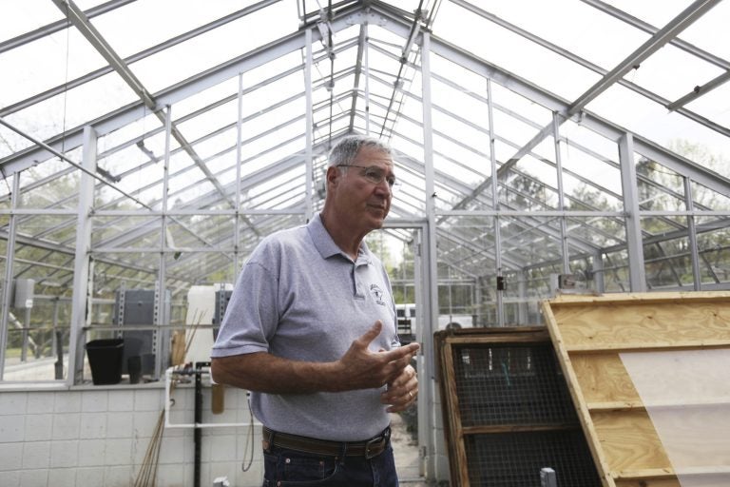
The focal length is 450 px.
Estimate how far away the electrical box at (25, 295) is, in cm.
460.2
